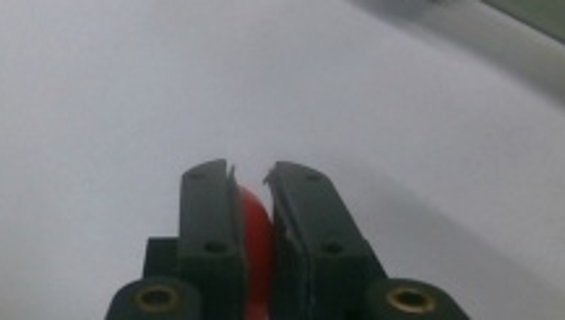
Estimate the distance between the camera and the spot at column 113, row 63. Answer in m. -> 0.162
Estimate the distance between the camera and the spot at column 45, row 212. Answer in m. -> 0.139
Estimate the distance between the camera and the spot at column 397, row 154. Answer in m. -> 0.131
Estimate the distance between the camera and the spot at column 37, row 274. Answer in m. -> 0.130
Estimate the distance between the camera and the spot at column 201, row 201. Answer in m. -> 0.088
Estimate the distance between the camera and the spot at column 6, row 50. Answer in m. -> 0.174
